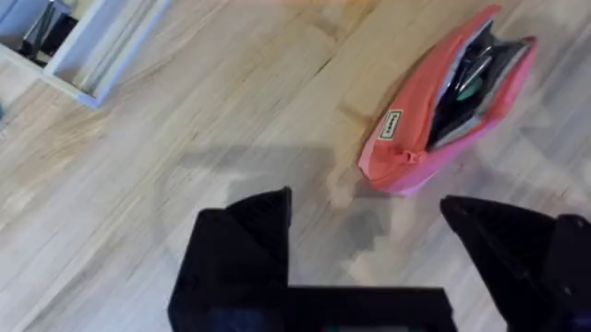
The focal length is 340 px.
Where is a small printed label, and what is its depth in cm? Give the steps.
Location: (394, 113)
Endpoints: (385, 139), (395, 110)
Size in pixels = √((395 - 385)² + (139 - 110)²) = 31 px
True size ≈ 3.6 cm
Distance from the camera = focal length × true size / size in pixels = 340 × 3.6 / 31 = 39.5 cm
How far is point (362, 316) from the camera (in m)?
0.10
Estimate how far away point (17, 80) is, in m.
0.37
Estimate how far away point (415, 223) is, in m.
0.41
